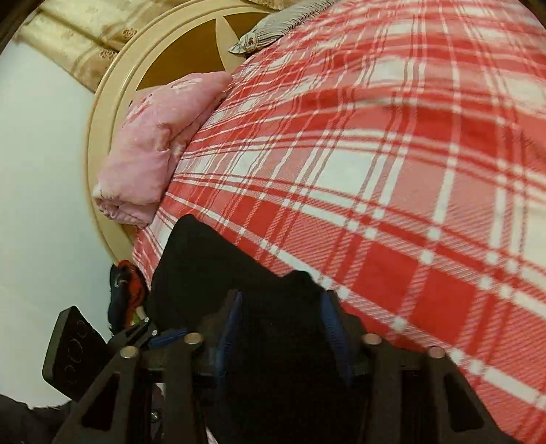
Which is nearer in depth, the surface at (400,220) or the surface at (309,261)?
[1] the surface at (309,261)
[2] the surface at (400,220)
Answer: [2] the surface at (400,220)
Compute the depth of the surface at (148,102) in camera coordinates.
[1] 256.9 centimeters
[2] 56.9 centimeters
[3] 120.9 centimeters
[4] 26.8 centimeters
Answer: [2] 56.9 centimeters
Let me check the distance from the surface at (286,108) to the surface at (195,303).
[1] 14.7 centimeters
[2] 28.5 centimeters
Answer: [2] 28.5 centimeters
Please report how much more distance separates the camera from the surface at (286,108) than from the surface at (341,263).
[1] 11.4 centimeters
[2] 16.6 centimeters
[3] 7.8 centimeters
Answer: [2] 16.6 centimeters
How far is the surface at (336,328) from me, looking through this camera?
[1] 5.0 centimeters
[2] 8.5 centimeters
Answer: [2] 8.5 centimeters
